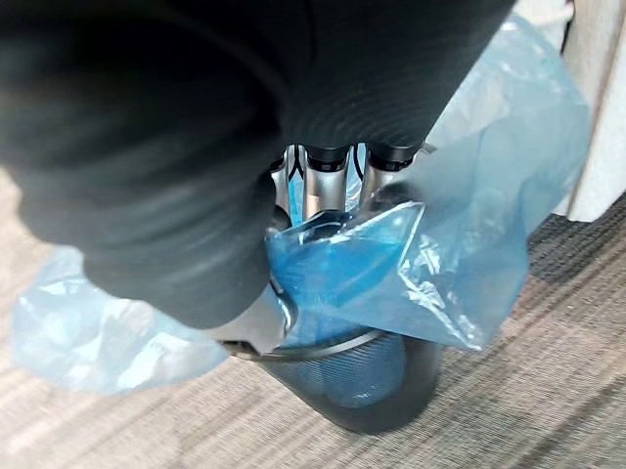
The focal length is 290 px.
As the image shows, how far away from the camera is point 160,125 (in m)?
0.046

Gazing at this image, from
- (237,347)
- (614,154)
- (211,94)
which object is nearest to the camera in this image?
(211,94)

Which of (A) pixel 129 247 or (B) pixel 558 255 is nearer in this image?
(A) pixel 129 247

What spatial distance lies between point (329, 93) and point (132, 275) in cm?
5.8

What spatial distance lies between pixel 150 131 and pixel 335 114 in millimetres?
45

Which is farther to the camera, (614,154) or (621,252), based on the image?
(621,252)

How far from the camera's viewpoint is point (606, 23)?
0.487ft

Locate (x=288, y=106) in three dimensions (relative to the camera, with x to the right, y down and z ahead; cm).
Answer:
(-0.3, -2.9, 6.0)

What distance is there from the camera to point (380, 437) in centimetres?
32.0

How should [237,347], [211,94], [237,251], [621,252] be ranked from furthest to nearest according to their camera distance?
[621,252] > [237,347] > [237,251] > [211,94]

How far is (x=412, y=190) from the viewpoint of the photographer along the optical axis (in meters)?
0.120

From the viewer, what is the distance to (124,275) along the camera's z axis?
62mm

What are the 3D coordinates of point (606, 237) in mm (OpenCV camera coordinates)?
(384, -11, 367)

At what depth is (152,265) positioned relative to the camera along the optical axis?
0.062m

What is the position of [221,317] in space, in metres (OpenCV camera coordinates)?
(-0.024, 0.021, 0.087)

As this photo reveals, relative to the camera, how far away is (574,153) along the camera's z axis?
194 millimetres

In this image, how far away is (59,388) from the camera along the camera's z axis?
1.594 ft

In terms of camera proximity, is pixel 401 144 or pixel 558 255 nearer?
pixel 401 144

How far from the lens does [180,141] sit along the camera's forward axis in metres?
0.049

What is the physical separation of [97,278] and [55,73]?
0.127ft

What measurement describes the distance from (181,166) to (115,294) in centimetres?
3.6
